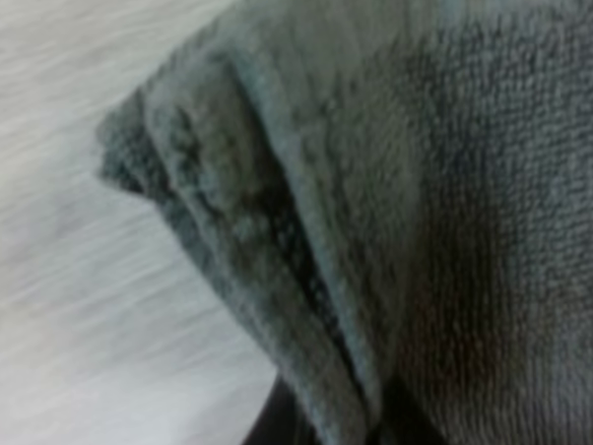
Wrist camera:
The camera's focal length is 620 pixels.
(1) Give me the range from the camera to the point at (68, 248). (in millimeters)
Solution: around 121 mm
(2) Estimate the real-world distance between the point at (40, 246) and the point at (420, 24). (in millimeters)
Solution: around 81 mm
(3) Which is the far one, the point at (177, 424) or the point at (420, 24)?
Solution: the point at (177, 424)
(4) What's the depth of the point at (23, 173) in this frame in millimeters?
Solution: around 117 mm
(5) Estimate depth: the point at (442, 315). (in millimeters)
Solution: around 114 mm
